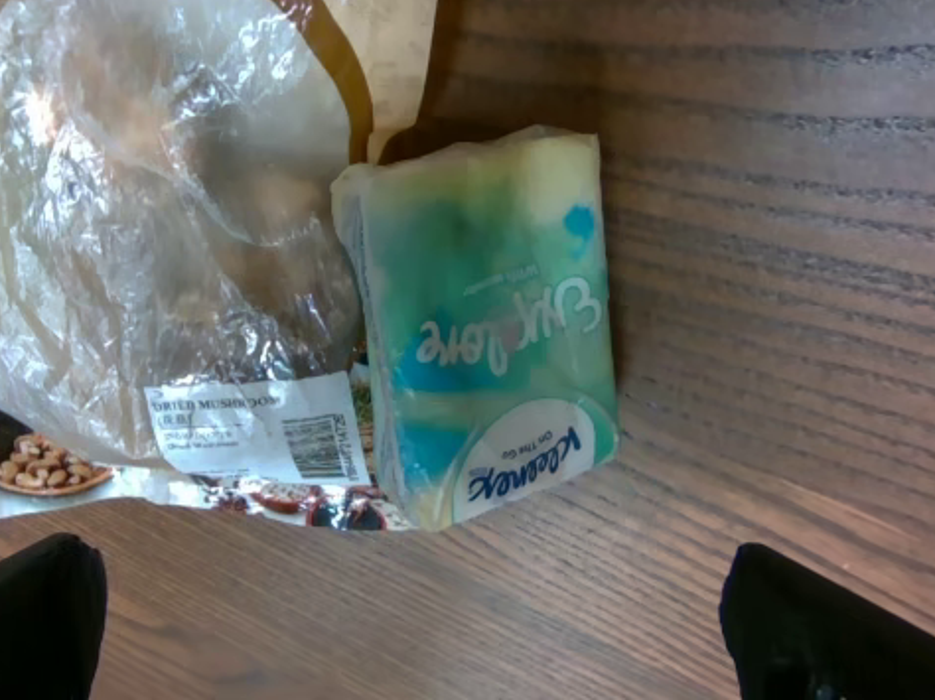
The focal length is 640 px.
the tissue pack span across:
2.0 inches
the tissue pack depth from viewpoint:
4.8 inches
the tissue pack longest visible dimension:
2.9 inches
